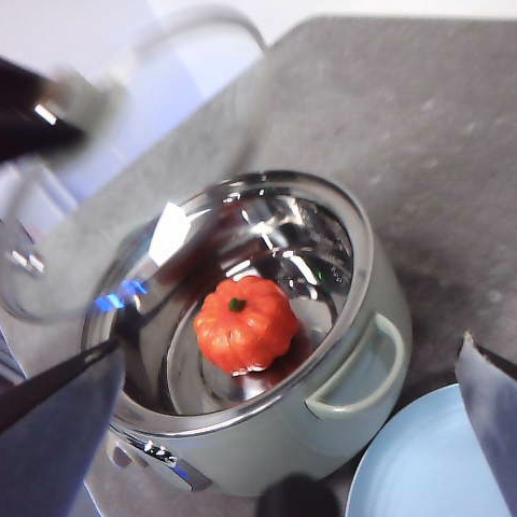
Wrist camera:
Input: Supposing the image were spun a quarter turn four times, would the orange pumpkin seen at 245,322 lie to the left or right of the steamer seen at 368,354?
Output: left
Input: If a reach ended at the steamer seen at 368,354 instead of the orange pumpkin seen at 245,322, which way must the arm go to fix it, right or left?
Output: left
